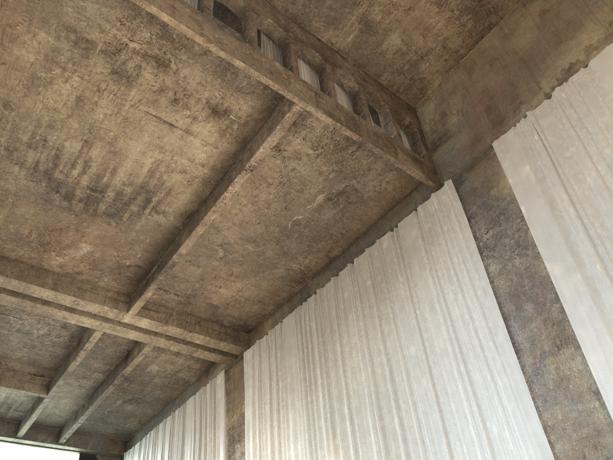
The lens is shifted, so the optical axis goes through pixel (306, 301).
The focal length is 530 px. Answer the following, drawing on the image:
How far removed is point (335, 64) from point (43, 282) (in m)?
8.17

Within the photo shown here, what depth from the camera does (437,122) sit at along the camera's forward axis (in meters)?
11.5

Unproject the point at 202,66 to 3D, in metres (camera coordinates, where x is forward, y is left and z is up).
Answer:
(8.76, 1.74, 3.91)

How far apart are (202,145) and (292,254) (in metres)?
3.69

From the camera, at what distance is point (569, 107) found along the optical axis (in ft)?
28.1

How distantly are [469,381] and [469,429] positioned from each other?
2.51ft

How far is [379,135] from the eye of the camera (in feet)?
33.1

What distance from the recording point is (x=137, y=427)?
20194 mm

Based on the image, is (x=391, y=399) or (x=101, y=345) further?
(x=101, y=345)

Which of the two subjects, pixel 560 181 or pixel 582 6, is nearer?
pixel 560 181

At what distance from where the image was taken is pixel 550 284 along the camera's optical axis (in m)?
8.06

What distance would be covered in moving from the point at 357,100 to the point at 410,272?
364 centimetres

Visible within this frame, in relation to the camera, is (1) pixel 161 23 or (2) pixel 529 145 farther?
(2) pixel 529 145

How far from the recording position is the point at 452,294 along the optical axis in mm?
9336

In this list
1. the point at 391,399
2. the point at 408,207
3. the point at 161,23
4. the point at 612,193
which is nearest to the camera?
the point at 612,193

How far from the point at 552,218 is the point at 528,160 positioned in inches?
51.8

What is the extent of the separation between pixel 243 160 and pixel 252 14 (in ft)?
8.24

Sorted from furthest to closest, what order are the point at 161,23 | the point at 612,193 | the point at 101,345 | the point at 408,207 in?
the point at 101,345 > the point at 408,207 > the point at 161,23 > the point at 612,193

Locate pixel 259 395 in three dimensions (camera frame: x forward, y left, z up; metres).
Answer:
(13.64, 1.22, -2.43)

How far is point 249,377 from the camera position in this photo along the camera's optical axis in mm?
14323

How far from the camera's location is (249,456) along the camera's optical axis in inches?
517

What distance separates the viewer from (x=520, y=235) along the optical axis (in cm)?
879

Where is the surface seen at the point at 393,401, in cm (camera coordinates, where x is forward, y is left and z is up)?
(970, -161, -184)
